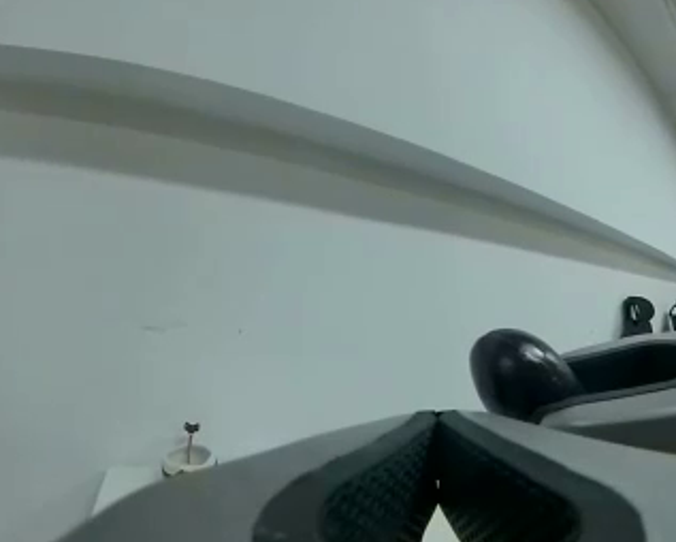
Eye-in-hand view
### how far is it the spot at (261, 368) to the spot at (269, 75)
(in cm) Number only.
60.6

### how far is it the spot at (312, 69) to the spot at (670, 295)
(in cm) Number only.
326.4

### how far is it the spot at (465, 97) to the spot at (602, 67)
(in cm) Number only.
143.0

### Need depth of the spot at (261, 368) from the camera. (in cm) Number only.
72.4

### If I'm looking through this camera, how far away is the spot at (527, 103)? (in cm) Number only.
90.4

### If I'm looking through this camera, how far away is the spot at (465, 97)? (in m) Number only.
0.783

